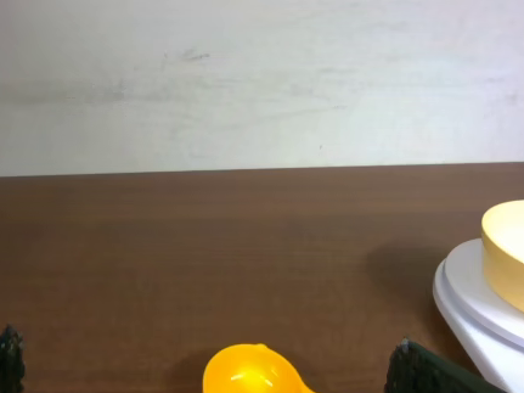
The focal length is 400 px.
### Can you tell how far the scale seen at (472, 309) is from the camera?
Measured from the camera, the scale seen at (472, 309) is 296 mm away.

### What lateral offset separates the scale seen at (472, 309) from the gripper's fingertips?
To line the gripper up with the scale seen at (472, 309), it needs to move 197 mm right.

